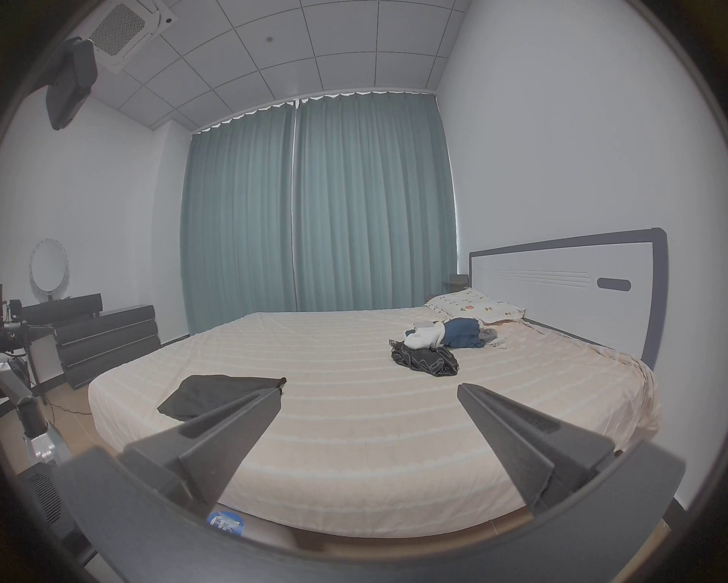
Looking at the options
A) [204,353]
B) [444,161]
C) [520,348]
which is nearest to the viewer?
[520,348]

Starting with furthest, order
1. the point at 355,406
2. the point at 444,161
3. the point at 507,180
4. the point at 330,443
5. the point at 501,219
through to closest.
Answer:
the point at 444,161
the point at 501,219
the point at 507,180
the point at 355,406
the point at 330,443

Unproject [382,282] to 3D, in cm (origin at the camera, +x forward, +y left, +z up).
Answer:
(197.4, -19.7, 9.8)

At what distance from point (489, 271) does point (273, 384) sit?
4.920ft

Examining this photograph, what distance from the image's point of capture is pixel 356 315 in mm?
1495

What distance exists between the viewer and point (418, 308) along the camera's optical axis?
1.558 m

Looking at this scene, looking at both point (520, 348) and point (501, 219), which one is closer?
point (520, 348)

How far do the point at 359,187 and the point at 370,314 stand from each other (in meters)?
1.299

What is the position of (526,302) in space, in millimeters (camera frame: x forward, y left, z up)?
(927, -933, -59)

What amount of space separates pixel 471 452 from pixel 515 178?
139.3cm

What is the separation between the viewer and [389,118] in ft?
5.775

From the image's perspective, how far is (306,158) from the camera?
6.006ft

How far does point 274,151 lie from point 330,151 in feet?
2.187

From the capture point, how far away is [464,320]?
74.7cm

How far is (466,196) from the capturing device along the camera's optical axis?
62.20 inches

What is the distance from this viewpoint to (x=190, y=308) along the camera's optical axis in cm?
203.9

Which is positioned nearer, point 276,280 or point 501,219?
point 501,219

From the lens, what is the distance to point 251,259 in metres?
1.966

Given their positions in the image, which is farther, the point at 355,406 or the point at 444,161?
the point at 444,161

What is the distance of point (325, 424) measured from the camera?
38.6 cm

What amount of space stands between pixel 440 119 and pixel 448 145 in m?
0.394

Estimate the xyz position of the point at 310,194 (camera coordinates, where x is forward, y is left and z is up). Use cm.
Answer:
(188.1, 55.0, 100.7)

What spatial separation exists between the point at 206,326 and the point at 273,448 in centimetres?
254.3
